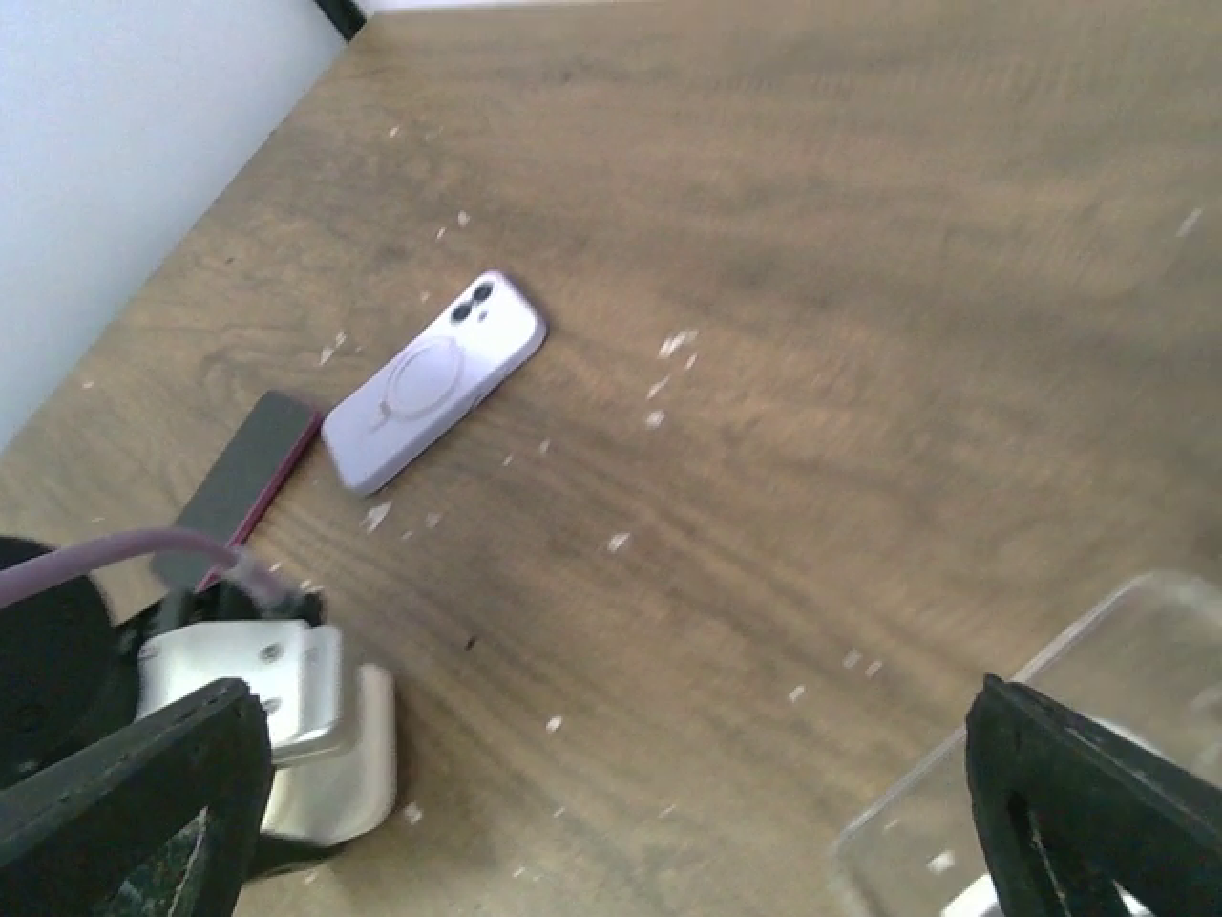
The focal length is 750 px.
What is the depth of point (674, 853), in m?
0.274
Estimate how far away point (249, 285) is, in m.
0.640
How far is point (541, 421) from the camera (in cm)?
41.0
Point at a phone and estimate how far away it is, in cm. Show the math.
Location: (489, 329)
Edge pixels: (336, 469), (525, 298)
Size in pixels = sqrt((525 - 336)^2 + (469 - 298)^2) = 255 px
Real size ≈ 15.3 cm
Depth = focal length * real size / size in pixels = 750 * 15.3 / 255 = 45.0 cm
